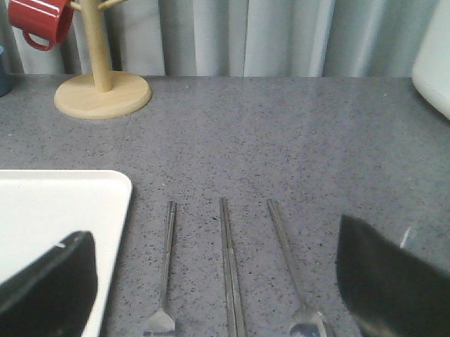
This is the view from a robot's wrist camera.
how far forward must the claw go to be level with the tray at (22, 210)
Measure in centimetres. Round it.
about 26 cm

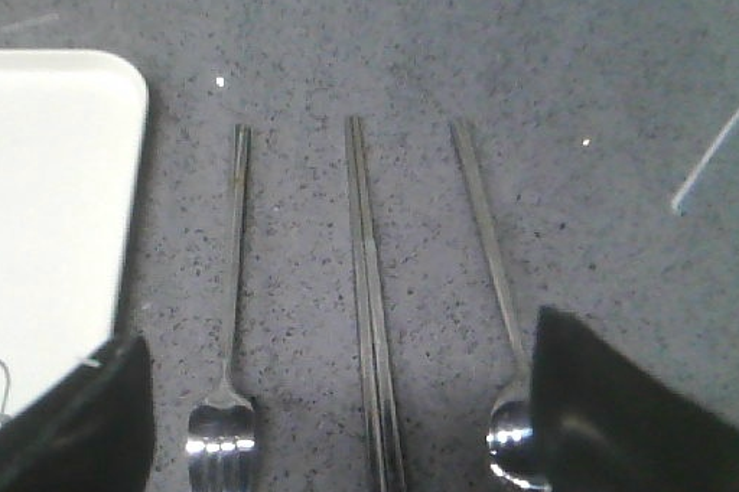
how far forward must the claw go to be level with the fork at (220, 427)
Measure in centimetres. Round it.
about 12 cm

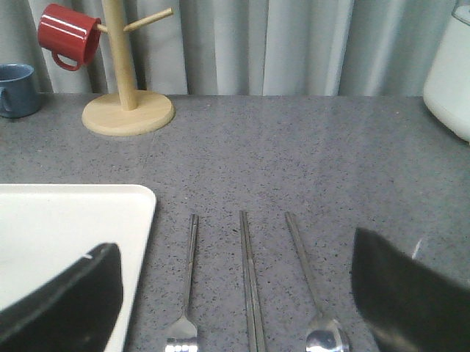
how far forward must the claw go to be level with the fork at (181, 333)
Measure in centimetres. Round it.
about 14 cm

